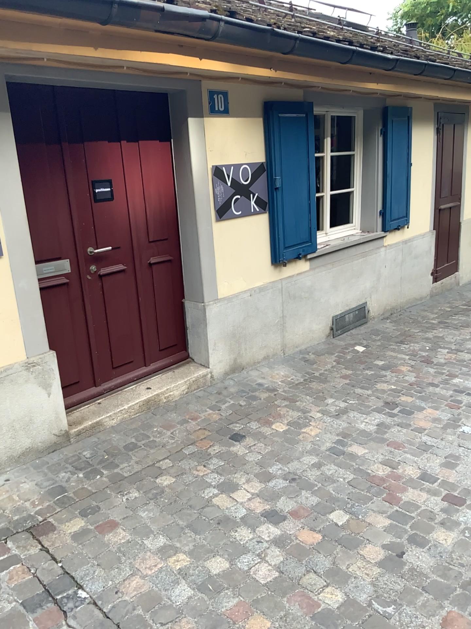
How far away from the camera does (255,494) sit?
8.47 ft

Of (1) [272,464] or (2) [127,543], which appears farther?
(1) [272,464]

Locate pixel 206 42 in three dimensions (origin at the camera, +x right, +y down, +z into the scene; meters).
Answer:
(-0.16, -1.49, 2.95)

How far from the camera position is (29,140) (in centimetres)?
279

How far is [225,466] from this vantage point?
9.30 ft

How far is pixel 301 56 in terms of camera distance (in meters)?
3.60

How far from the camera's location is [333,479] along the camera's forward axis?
2699 millimetres

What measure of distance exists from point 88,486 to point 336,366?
7.80 ft

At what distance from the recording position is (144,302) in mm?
3691

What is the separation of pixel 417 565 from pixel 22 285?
7.43 feet

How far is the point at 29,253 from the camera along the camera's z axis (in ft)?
9.08

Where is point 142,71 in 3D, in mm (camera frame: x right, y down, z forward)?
(-532, -1363, 3025)

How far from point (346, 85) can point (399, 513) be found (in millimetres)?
3369

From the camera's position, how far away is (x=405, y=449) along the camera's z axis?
9.77ft

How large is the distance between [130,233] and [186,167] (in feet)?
2.09

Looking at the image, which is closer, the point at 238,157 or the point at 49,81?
the point at 49,81

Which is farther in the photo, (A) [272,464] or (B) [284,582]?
(A) [272,464]

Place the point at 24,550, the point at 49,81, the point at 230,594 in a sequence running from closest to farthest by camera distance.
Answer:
the point at 230,594 < the point at 24,550 < the point at 49,81

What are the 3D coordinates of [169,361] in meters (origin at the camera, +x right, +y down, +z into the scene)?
(-0.49, 0.40, 3.93)

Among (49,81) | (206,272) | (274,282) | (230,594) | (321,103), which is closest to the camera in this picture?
(230,594)

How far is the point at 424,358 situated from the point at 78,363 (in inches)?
112

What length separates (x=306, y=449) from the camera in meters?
3.01

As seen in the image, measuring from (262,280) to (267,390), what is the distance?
3.04ft
